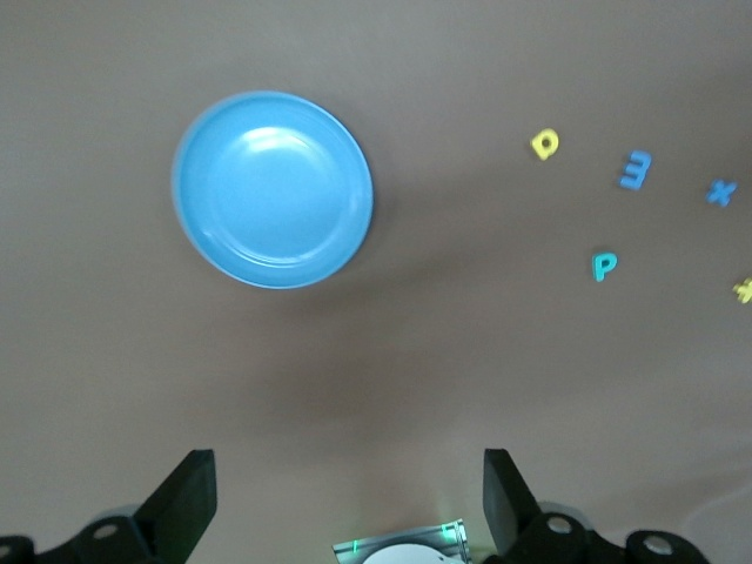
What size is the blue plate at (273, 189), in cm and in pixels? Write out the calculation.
Real size ≈ 20.1 cm
Edges: (172, 190), (373, 190)
Apparent size = 373 - 172 = 201 px
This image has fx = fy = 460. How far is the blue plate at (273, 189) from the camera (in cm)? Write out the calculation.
Depth = focal length · real size / apparent size = 460 · 20.1 / 201 = 46.0 cm
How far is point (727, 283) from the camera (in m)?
0.543
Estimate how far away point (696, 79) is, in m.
0.462
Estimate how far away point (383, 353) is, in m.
0.552
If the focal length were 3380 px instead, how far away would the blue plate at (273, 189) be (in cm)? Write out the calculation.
Depth = focal length · real size / apparent size = 3380 · 20.1 / 201 = 338.0 cm
